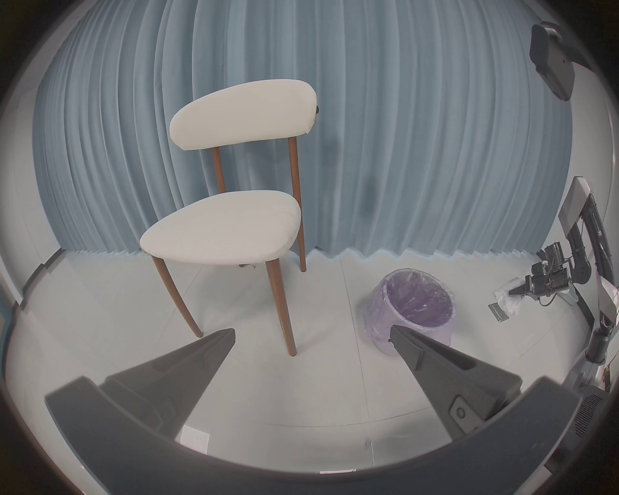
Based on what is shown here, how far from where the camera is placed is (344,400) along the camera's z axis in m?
0.385

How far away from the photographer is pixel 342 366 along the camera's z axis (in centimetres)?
47.3

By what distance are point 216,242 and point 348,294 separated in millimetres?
605

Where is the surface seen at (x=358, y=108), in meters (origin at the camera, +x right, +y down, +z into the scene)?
(0.194, -0.558, 0.529)

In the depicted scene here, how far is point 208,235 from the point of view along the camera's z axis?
11.90 inches

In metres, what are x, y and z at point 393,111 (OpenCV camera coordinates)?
(0.326, -0.532, 0.491)

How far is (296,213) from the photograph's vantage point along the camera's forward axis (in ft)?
1.259

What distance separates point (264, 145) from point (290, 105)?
0.968ft

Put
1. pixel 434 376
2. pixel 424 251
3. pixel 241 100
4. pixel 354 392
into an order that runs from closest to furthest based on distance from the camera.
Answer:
pixel 434 376 → pixel 241 100 → pixel 354 392 → pixel 424 251

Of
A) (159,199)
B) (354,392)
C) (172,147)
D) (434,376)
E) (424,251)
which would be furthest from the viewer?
(424,251)

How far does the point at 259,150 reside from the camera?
0.615m

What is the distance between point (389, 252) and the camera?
3.168 feet

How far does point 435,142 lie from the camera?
54.4 centimetres

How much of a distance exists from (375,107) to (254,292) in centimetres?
95.5

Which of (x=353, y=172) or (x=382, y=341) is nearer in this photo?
(x=382, y=341)

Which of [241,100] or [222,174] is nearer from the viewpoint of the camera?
[241,100]

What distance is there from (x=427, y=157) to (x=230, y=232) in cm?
83.5

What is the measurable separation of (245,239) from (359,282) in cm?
64.0

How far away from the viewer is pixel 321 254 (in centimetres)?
96.3

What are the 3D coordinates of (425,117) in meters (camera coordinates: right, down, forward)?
(0.506, -0.574, 0.519)

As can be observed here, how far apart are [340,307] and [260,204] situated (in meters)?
0.512

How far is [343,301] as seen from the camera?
0.694 metres

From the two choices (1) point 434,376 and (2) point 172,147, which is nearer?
(1) point 434,376
